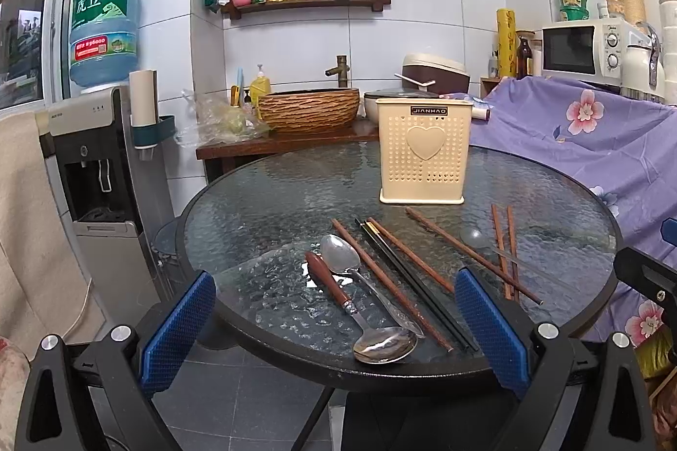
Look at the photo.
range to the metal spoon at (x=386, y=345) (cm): 19
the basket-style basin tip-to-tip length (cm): 35
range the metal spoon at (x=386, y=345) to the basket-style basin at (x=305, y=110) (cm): 87
